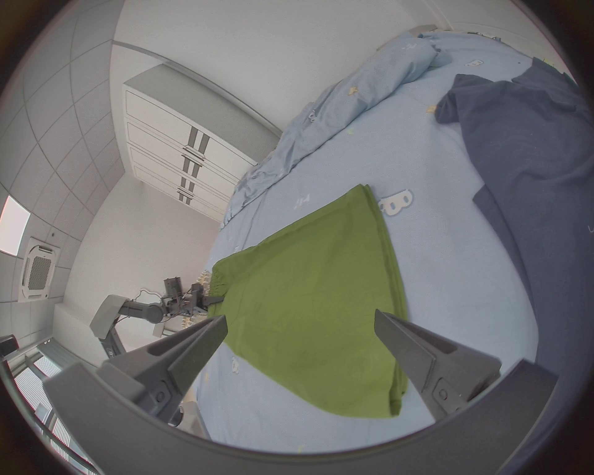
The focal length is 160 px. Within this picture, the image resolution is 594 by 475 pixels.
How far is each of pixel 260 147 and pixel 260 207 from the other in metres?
1.005

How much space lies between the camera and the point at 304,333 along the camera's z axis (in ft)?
0.617

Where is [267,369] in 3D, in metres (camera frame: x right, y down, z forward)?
(-0.040, 0.184, 0.184)

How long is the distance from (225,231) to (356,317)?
1.108m

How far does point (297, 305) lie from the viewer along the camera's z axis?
223mm

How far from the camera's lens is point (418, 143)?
18.3cm

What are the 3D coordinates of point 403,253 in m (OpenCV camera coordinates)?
(0.116, 0.017, 0.153)

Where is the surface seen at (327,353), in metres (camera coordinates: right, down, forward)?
(0.034, 0.127, 0.151)

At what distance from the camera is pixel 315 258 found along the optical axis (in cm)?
24.1

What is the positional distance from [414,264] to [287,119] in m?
1.693

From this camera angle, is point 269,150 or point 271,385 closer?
point 271,385

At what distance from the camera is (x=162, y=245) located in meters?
2.145

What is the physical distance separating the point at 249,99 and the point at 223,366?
73.52 inches

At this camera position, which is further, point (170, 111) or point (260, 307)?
point (170, 111)

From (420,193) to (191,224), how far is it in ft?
9.511

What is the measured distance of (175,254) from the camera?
225.5 centimetres

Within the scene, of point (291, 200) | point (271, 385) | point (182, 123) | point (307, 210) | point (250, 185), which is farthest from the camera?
point (182, 123)

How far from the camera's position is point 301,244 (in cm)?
27.5

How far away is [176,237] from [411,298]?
9.730ft

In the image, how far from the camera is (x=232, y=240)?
77.8cm

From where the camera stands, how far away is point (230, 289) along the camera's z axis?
1.383 ft

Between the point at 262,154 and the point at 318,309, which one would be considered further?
the point at 262,154

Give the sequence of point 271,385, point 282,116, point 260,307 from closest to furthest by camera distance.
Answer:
point 271,385 < point 260,307 < point 282,116
